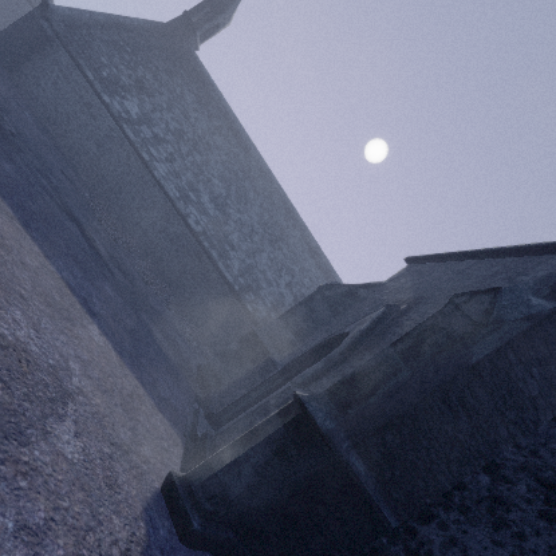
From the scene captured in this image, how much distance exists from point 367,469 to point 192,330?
1187cm

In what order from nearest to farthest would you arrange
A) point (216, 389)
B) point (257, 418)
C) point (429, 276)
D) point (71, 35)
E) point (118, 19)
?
point (257, 418)
point (429, 276)
point (216, 389)
point (71, 35)
point (118, 19)

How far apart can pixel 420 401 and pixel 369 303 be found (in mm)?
5720

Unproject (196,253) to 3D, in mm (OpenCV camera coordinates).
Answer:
(-3968, -1046, 20581)

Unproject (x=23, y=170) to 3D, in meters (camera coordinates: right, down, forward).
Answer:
(-6.24, -2.56, 10.46)

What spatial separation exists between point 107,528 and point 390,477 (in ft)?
14.6

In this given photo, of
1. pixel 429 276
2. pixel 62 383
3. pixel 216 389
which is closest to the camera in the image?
pixel 62 383

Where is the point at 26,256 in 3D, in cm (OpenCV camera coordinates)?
(-412, -33, 682)

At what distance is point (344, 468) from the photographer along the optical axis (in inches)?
243

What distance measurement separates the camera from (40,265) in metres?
7.16

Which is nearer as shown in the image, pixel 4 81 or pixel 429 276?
pixel 429 276

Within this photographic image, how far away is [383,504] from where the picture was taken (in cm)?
647

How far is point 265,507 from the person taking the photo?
5987mm

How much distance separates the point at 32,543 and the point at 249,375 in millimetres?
8797

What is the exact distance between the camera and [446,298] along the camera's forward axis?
906 cm

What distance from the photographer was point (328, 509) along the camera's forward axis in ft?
20.1

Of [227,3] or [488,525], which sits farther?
[227,3]

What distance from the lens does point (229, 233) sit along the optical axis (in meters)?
22.2

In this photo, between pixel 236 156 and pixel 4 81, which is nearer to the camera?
pixel 4 81

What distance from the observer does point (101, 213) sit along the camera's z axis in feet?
52.5

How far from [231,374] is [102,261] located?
4.99 m

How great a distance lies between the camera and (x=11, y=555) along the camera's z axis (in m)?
2.69

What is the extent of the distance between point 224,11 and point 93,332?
25283mm
